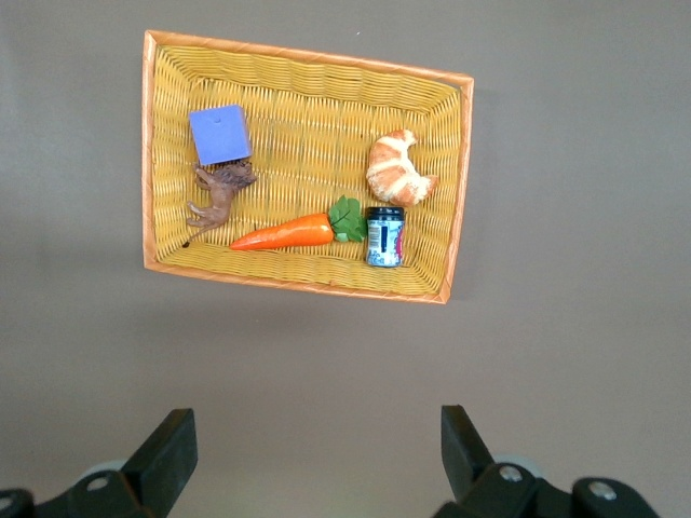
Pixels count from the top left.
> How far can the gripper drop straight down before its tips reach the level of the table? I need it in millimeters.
Around 431 mm
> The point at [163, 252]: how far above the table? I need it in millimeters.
Around 46 mm
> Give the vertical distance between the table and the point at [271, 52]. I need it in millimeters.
Around 70 mm
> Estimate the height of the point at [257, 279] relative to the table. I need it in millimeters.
Around 57 mm
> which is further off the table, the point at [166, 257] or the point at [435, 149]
The point at [166, 257]
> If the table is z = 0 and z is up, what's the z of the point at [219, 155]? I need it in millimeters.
Around 62 mm
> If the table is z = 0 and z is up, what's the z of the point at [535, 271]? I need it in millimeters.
Around 0 mm
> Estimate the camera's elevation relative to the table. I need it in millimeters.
Around 585 mm
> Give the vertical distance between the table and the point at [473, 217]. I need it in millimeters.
Around 0 mm
